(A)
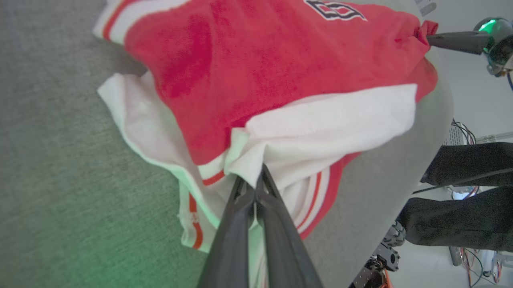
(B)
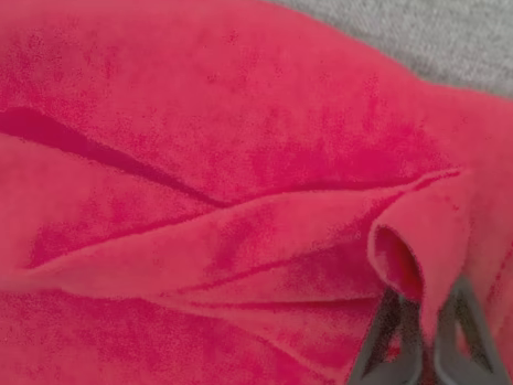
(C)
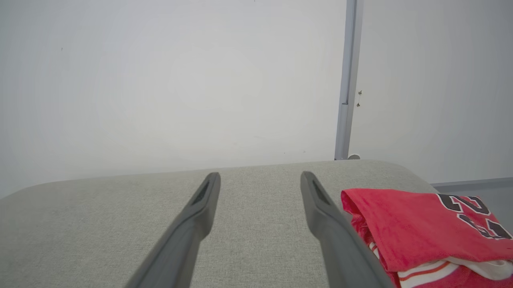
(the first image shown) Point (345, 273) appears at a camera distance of 17cm.
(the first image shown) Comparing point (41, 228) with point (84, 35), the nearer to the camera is point (41, 228).
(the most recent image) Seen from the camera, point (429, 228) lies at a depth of 21cm.
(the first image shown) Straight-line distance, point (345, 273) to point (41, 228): 22cm.
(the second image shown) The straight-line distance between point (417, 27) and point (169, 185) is 7cm.
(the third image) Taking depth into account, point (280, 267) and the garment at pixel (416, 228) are 16cm apart.
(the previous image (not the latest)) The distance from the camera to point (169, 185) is 13cm.
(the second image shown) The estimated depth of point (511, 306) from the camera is 9cm.
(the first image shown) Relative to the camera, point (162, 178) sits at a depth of 11cm.
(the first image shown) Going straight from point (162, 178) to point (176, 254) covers 4cm.
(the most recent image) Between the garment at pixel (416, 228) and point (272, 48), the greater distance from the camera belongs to point (272, 48).
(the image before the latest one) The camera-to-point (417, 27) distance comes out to 11cm.
